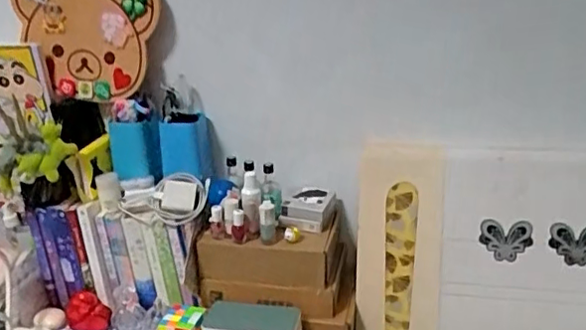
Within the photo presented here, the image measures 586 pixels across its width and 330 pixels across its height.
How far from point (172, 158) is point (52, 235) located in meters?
0.24

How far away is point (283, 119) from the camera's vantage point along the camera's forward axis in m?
0.95

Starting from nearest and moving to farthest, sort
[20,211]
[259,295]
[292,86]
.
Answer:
1. [292,86]
2. [259,295]
3. [20,211]

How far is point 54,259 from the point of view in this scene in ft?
3.34

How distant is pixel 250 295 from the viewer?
3.164 feet

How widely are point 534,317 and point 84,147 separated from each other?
80.6cm

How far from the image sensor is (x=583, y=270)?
3.010ft

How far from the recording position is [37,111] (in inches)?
40.49

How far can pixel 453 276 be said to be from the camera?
3.244 ft

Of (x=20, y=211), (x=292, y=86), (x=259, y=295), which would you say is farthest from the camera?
(x=20, y=211)

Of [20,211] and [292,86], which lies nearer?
[292,86]

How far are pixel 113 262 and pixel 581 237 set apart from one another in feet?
2.49

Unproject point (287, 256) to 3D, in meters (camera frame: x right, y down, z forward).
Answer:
(-0.009, 0.151, 0.967)

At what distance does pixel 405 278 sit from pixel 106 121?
579 millimetres

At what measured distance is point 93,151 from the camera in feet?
3.38

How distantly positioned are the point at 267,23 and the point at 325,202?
360 millimetres

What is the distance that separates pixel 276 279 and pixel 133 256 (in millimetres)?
253

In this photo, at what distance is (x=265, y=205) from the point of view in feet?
3.15

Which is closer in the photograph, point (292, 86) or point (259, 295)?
point (292, 86)

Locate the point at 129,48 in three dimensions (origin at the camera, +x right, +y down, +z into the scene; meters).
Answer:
(-0.277, -0.198, 0.997)

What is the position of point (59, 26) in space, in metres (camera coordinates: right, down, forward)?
(-0.401, -0.238, 1.009)

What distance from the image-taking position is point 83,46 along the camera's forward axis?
40.01 inches

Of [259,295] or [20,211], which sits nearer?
[259,295]
